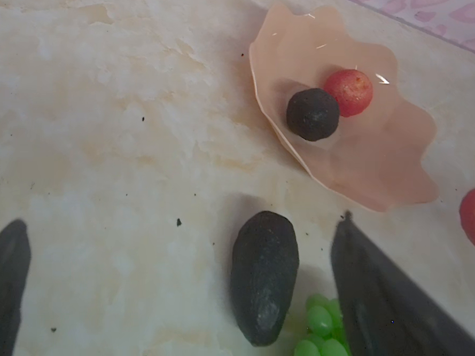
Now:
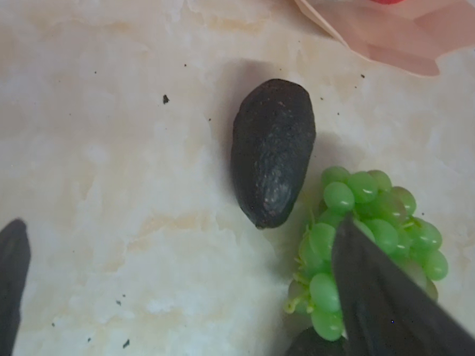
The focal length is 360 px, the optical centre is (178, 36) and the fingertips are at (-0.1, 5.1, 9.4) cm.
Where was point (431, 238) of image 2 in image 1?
out of view
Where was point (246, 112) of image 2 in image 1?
[243, 238]
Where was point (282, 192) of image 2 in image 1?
[272, 309]
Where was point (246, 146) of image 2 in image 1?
[242, 267]
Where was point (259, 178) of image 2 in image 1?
[253, 295]
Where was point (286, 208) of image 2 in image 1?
[276, 326]
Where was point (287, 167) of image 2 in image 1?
[275, 287]
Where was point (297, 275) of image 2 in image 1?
out of view
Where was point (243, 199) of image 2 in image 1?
[241, 318]
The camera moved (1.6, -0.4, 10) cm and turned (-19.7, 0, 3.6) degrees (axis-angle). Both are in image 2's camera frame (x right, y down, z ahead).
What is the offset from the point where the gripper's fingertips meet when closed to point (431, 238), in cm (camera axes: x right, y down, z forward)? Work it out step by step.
In image 1: out of view, so can't triangulate
Depth ~ 24.3 cm
Right of the camera ~ 17.2 cm
Down from the camera ~ 12.8 cm
From the fingertips = (right, down, depth) - fingertips = (17.2, 12.8, 24.3) - (-0.1, 5.1, 9.4) = (17.3, 7.7, 14.9) cm
Would the fingertips close on that exact spot? no
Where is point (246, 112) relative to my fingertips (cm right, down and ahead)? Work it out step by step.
In image 1: (243, 238)
Lens distortion: small, but non-square pixels can throw off triangulation
Depth ~ 25.1 cm
Right of the camera ~ 4.8 cm
Down from the camera ~ 5.0 cm
From the fingertips = (right, down, depth) - fingertips = (4.8, 5.0, 25.1) - (-0.1, 5.1, 9.4) = (4.9, -0.1, 15.7) cm
Would the fingertips close on that exact spot? no
